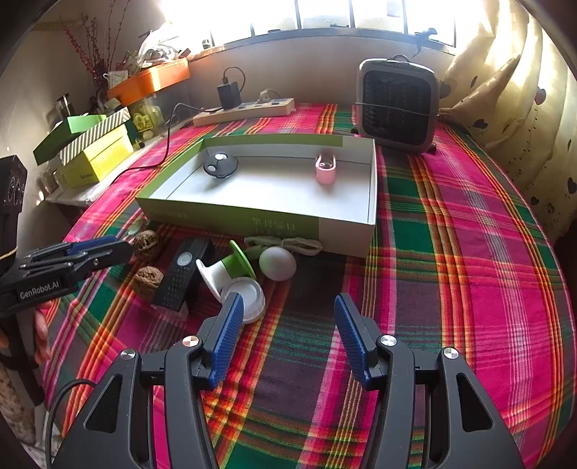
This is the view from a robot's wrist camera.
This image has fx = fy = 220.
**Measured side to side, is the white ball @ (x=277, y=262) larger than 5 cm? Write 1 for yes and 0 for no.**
0

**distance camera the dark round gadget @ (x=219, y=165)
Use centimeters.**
25.3 cm

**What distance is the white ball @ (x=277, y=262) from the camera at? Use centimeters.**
14.3 cm

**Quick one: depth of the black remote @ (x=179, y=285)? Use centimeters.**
13.8 cm

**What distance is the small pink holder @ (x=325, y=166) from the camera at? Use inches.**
9.0 in

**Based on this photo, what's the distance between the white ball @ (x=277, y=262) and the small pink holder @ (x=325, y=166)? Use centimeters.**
13.7 cm

